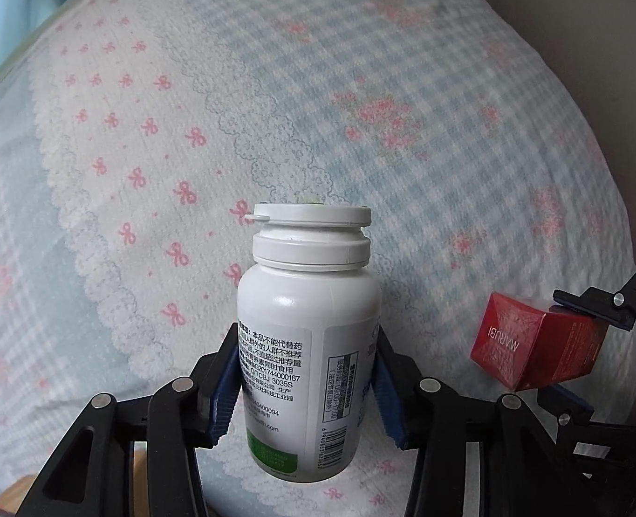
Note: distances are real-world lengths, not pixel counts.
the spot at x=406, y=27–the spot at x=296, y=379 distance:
25.3 centimetres
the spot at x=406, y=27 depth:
16.9 centimetres
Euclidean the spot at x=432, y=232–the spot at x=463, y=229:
2.4 centimetres
